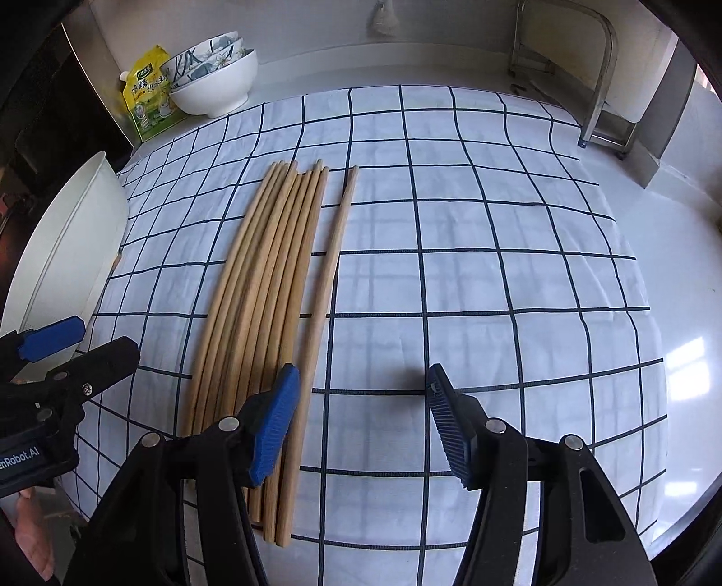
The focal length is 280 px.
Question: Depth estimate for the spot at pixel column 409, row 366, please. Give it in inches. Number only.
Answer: 5

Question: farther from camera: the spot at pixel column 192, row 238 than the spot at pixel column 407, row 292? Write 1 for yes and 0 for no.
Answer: 1

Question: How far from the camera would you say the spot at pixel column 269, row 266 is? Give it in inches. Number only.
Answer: 6

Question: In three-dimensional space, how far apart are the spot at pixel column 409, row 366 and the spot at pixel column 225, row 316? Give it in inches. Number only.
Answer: 4

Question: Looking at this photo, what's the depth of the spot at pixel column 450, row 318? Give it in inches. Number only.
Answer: 5

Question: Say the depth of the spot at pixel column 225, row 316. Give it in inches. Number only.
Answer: 5

